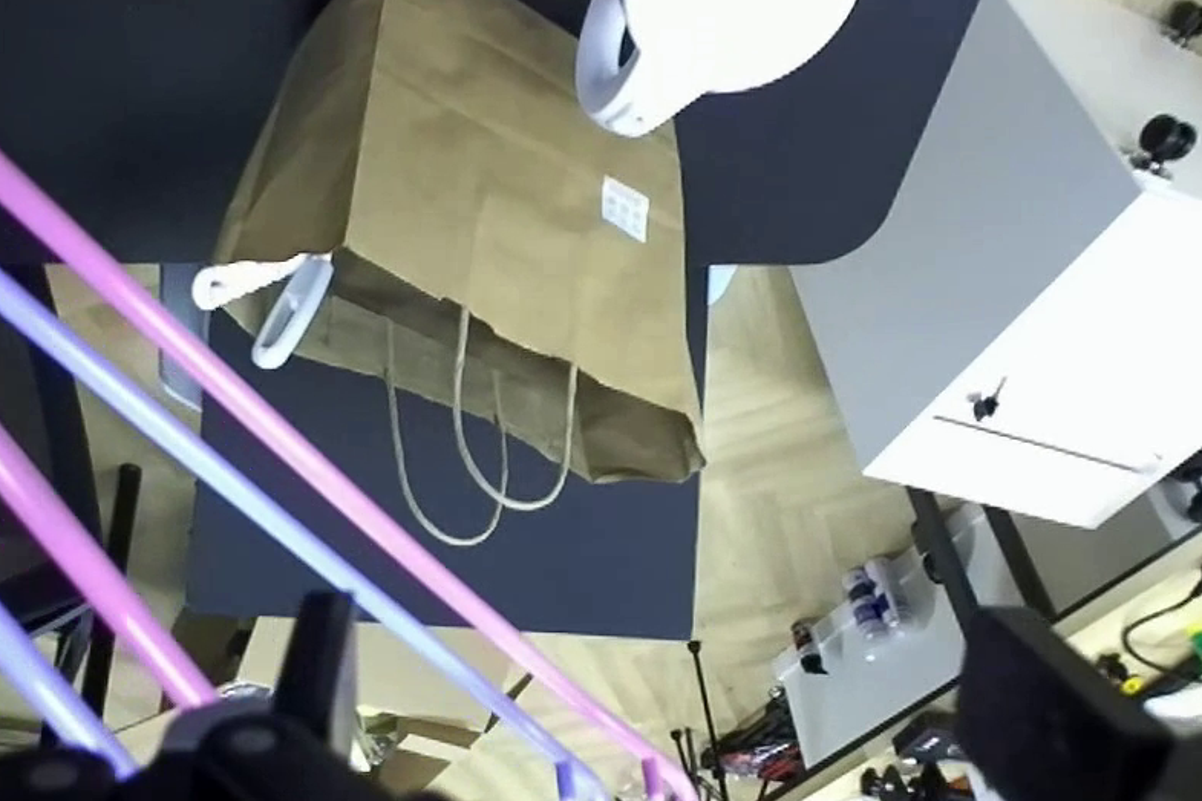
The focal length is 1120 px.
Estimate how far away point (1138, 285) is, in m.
1.253
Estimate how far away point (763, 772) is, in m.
3.119
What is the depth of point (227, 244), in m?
0.596
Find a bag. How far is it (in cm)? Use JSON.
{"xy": [463, 225], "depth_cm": 61.7}
